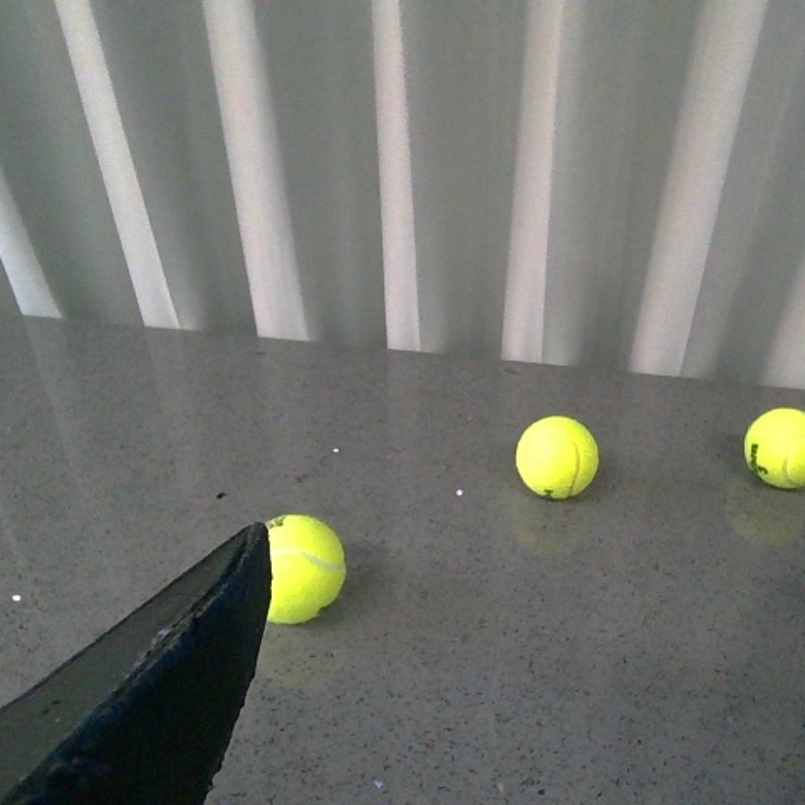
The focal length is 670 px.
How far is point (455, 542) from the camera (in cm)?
50.4
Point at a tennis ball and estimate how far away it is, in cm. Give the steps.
Pixel: (789, 448)
Opposite edges: (788, 408), (788, 488)
Apparent span = 488 - 408 = 80 px
Real span ≈ 6.9 cm
Depth = focal length · real span / apparent span = 670 · 6.9 / 80 = 57.8 cm
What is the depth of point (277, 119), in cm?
65.3
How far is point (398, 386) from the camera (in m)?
0.71
